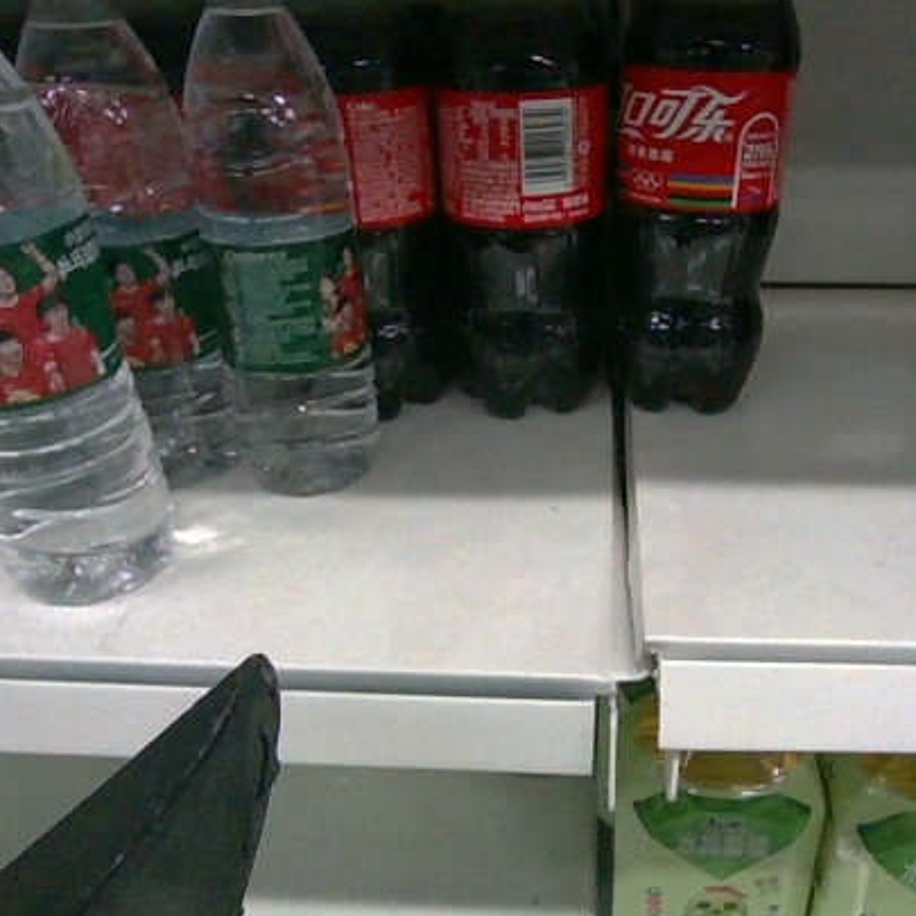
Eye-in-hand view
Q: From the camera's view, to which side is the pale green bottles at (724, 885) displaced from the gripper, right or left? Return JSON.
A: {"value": "right"}
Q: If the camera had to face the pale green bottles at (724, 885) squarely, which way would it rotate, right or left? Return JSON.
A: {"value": "right"}
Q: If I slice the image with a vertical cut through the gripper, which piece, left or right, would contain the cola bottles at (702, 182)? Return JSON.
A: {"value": "right"}
